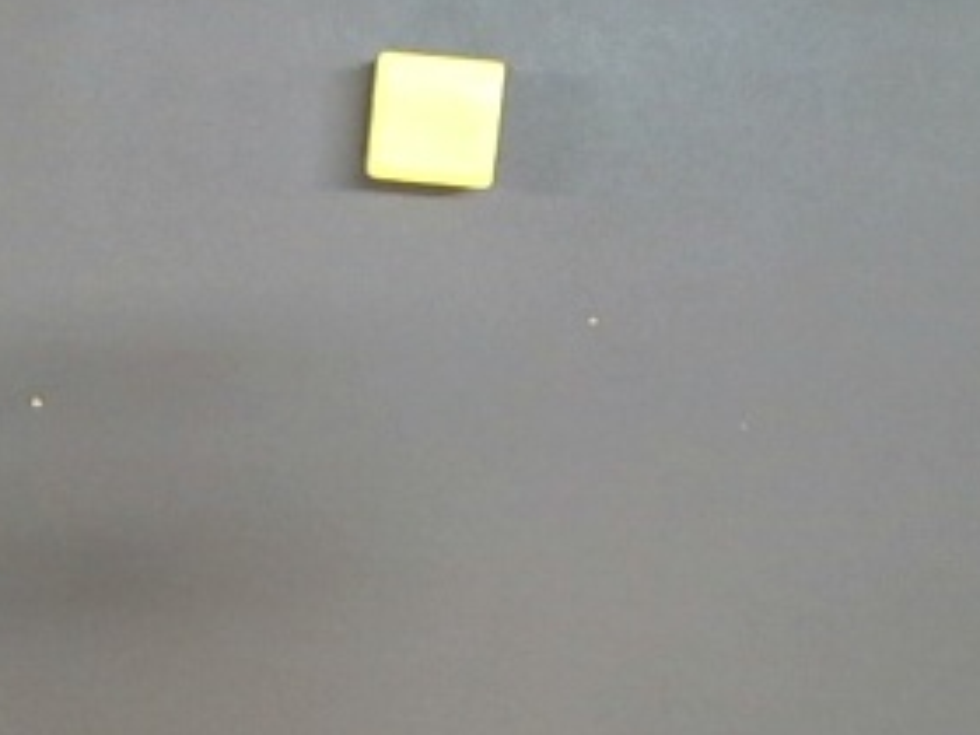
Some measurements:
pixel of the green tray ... not found
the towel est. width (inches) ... towel not found
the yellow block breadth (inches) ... 2
